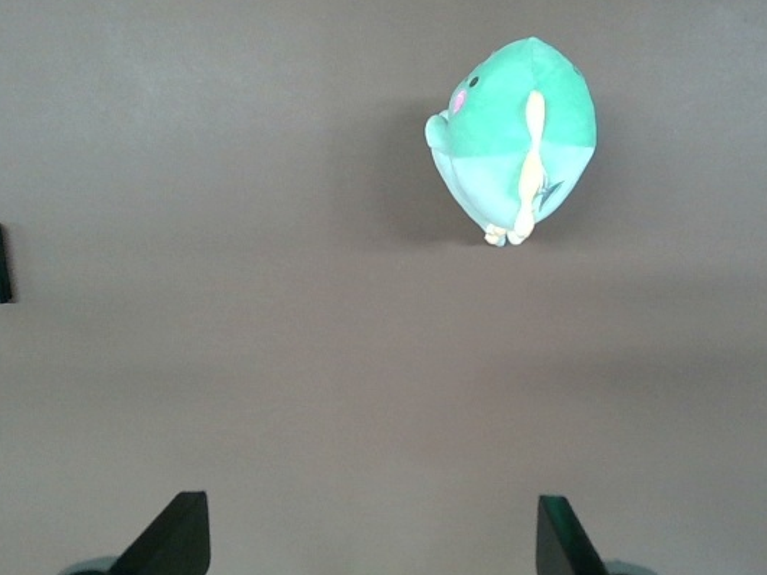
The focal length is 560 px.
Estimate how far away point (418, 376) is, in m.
0.596
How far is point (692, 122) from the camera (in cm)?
52.3
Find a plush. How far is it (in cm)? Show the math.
Pixel: (513, 140)
Edges: (460, 83), (568, 191)
Span in the image = sqrt((568 - 460)**2 + (191 - 83)**2) = 153 px
True span ~ 10.5 cm
Depth = focal length * true span / span in the image = 560 * 10.5 / 153 = 38.4 cm
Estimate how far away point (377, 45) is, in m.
0.512
